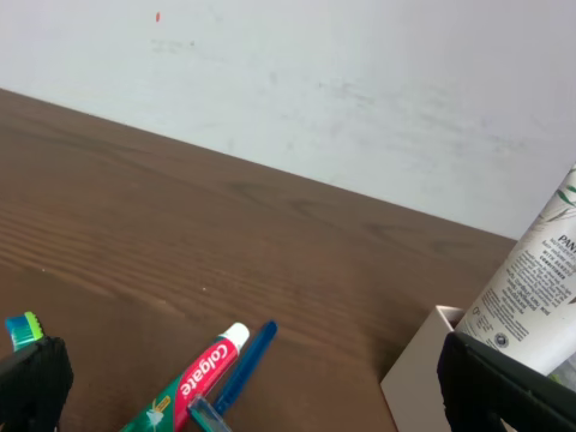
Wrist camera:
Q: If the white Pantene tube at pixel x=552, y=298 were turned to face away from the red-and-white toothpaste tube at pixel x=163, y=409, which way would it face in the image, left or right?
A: right
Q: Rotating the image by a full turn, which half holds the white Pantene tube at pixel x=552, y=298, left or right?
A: right
